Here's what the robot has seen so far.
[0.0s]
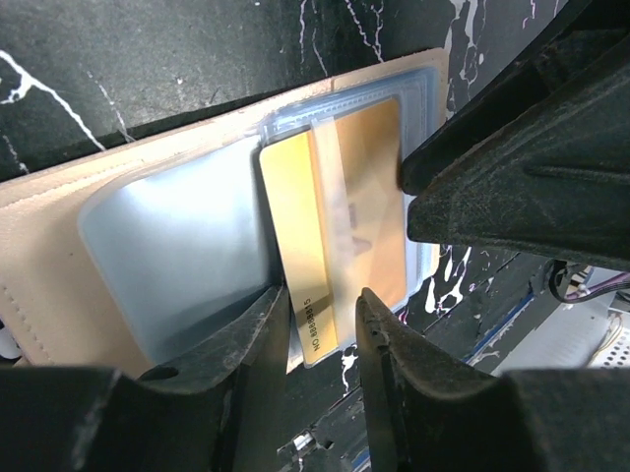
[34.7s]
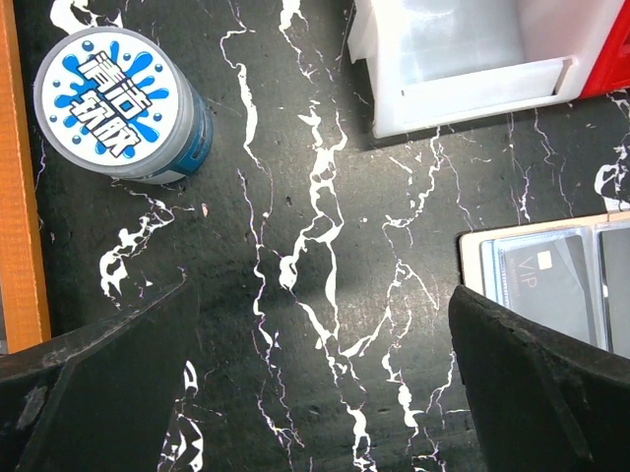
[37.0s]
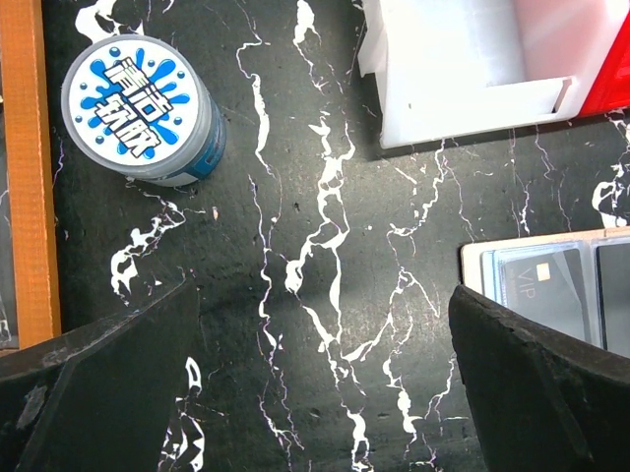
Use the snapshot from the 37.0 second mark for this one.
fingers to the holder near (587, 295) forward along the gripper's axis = 0.07 metres
